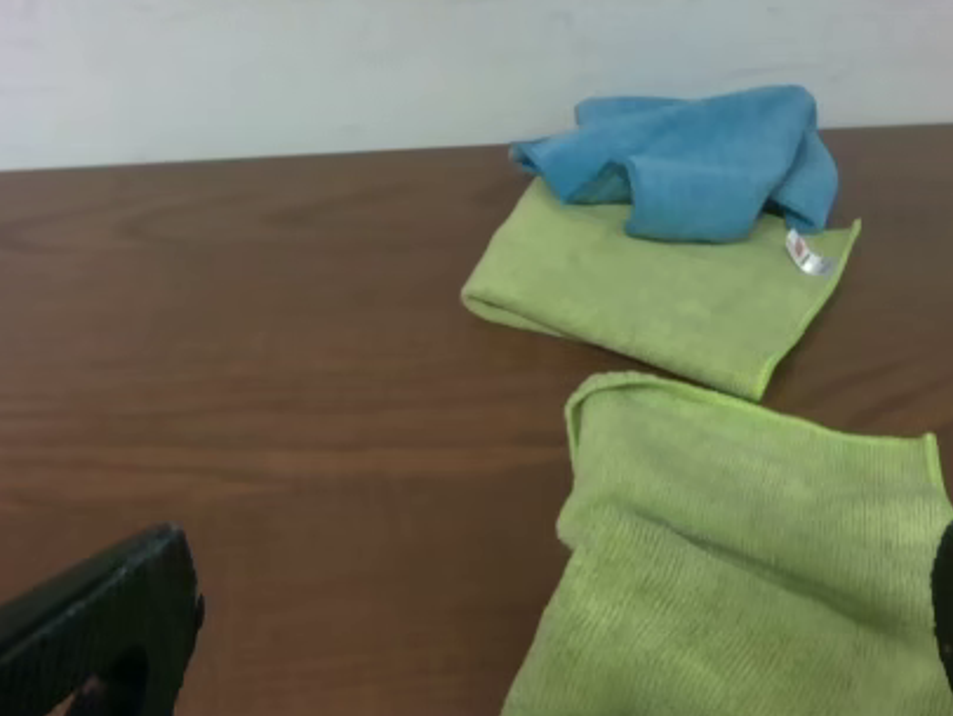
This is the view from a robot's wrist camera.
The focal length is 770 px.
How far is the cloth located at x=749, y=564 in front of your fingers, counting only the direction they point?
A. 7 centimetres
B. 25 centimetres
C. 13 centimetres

C

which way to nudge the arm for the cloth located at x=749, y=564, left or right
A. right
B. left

A

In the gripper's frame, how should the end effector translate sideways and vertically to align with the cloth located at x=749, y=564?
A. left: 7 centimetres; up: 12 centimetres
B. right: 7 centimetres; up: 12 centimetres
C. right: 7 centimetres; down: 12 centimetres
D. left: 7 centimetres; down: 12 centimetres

C

